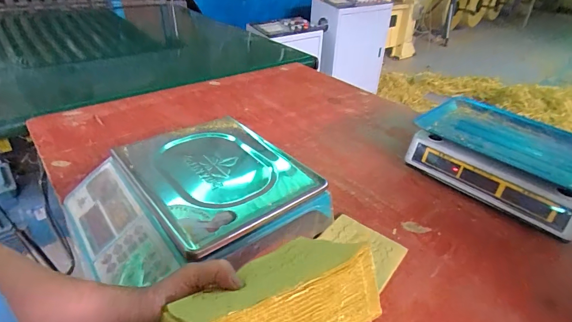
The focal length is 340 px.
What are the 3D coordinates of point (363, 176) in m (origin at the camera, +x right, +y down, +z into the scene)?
(0.165, 0.032, 0.708)

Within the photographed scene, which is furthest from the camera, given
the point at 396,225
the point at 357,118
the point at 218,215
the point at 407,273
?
the point at 357,118

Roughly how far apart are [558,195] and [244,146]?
536mm

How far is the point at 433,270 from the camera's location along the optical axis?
50.7 centimetres

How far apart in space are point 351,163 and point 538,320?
42.2 centimetres

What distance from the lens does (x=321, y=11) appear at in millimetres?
2493

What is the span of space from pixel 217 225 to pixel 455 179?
1.574 ft

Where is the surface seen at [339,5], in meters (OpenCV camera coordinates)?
(0.401, -1.164, 2.460)

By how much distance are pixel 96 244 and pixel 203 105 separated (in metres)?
0.589

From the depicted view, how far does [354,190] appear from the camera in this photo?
666 mm

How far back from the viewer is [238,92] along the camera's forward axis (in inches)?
41.19

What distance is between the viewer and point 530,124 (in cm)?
71.0

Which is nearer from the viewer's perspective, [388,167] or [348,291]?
[348,291]

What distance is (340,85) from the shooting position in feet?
3.753

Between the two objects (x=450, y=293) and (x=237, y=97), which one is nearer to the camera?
(x=450, y=293)

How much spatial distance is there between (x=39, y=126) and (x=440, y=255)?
900 millimetres

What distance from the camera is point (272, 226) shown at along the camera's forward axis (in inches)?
18.16

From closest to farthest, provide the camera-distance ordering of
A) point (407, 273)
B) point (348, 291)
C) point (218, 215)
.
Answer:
point (348, 291), point (218, 215), point (407, 273)

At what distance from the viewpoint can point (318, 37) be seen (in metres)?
2.425

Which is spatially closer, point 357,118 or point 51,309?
point 51,309

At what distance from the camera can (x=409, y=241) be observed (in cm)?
55.9

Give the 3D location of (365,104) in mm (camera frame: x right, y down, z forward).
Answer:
(248, -177, 1023)

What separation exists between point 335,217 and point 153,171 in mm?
310
